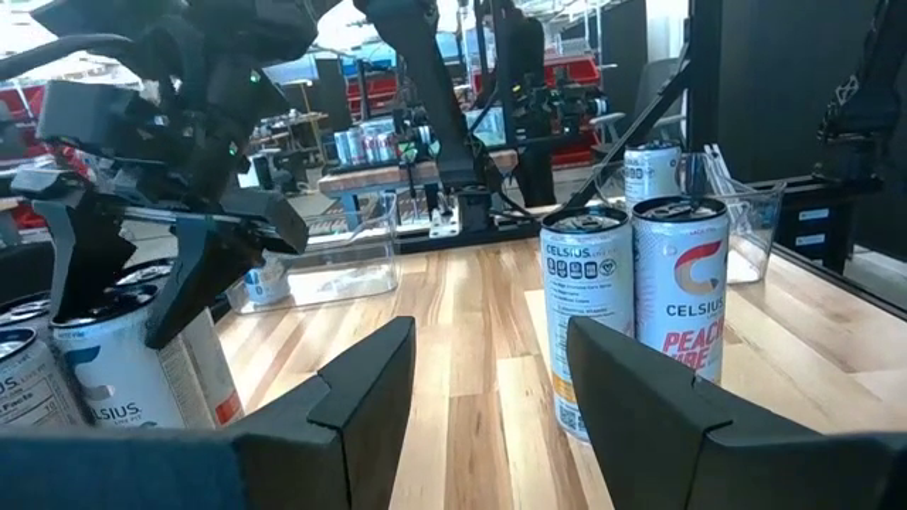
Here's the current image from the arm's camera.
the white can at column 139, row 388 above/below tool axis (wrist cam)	Down: 4 inches.
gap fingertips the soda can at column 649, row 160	17 inches.
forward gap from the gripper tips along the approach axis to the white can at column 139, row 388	5 inches.
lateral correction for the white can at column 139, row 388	Left.
